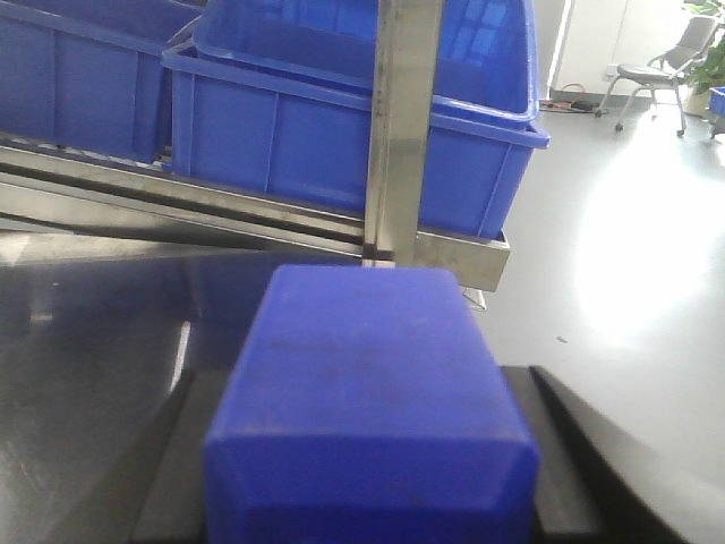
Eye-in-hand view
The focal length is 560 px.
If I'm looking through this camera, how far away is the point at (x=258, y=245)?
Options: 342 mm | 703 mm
703 mm
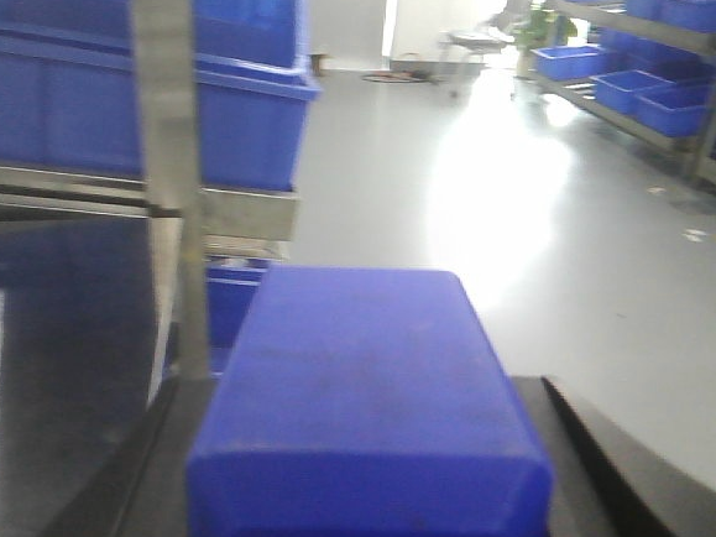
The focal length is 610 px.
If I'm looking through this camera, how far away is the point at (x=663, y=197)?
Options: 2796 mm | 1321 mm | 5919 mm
2796 mm
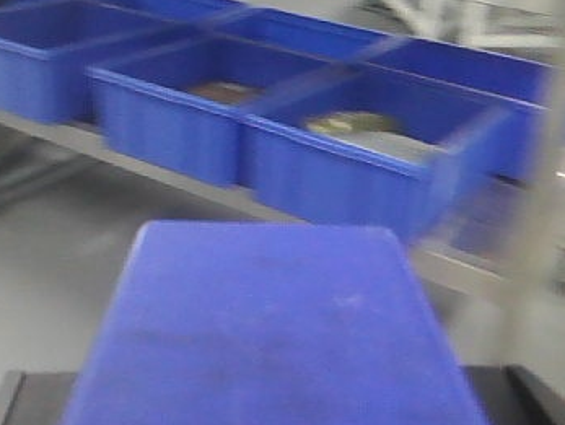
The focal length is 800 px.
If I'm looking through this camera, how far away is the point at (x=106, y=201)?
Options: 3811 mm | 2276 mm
2276 mm
